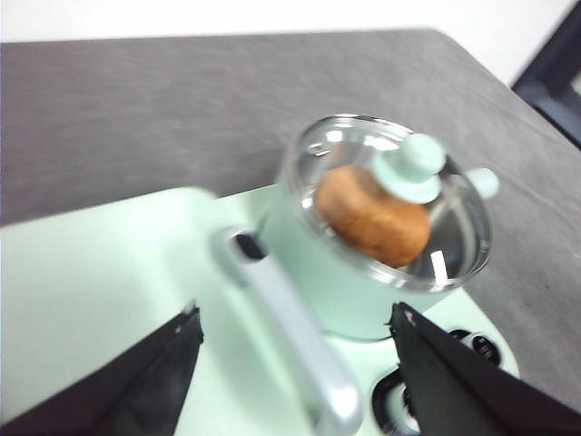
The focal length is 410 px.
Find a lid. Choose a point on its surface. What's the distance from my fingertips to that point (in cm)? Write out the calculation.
Where the fingertips would meet: at (300, 317), depth ≈ 12.3 cm
Lid: at (366, 222), depth ≈ 29.2 cm
Ahead = object depth - fingertip depth = 29.2 - 12.3 = 16.9 cm
Right of the fingertips ≈ 4.8 cm
Down from the fingertips ≈ -2.6 cm
Total distance = sqrt(ahead^2 + right^2 + down^2) = sqrt(16.9^2 + 4.8^2 + (-2.6)^2) = 17.8 cm
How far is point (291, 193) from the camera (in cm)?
27.3
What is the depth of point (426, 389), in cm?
9.6
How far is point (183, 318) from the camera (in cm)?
11.0
